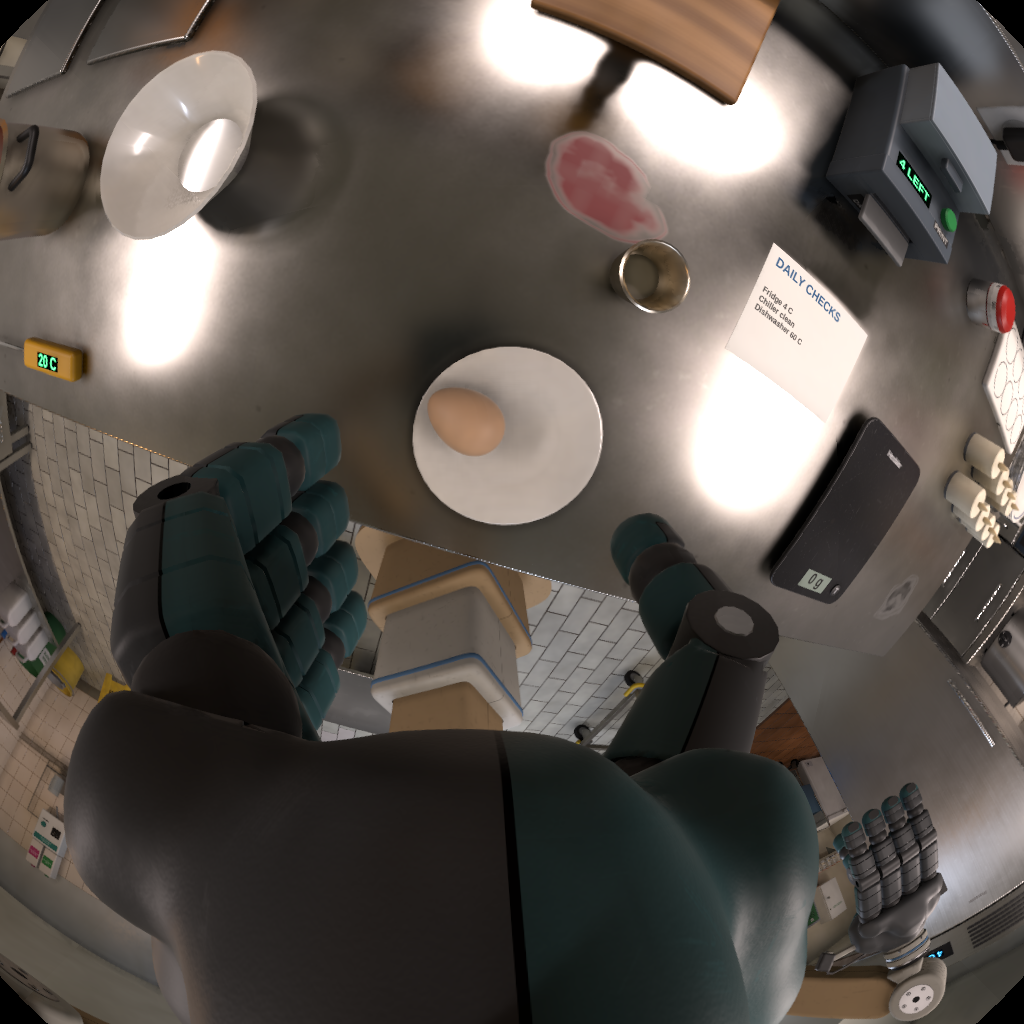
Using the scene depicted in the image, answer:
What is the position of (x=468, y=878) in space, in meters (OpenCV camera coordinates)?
(-0.003, 0.023, 0.019)

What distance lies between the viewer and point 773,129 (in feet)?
0.606

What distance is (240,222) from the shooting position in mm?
208

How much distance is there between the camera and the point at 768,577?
0.416 m

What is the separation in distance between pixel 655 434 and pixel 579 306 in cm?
12.0

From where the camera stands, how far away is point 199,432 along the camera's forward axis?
286 millimetres

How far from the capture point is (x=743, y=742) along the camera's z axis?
76 mm

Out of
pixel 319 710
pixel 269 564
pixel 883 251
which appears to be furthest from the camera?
pixel 883 251

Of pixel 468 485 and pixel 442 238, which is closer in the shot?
pixel 442 238

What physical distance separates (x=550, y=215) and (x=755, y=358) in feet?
0.653

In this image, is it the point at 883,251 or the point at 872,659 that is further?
the point at 872,659

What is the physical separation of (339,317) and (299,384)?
61 mm

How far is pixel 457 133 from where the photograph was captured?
0.197 meters

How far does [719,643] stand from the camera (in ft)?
0.333

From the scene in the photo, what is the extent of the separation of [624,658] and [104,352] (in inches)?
80.04

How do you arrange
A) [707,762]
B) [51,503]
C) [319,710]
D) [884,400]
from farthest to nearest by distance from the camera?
[51,503]
[884,400]
[319,710]
[707,762]

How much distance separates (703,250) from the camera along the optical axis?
0.245 metres

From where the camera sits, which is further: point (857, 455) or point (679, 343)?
point (857, 455)

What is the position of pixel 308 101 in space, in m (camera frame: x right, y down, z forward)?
(-0.145, -0.292, 0.166)

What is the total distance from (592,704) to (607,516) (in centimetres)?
198.5

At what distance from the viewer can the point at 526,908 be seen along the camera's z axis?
0.057 ft

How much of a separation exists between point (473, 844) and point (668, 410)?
1.091ft

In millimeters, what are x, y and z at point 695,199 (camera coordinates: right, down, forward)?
(135, -230, 225)
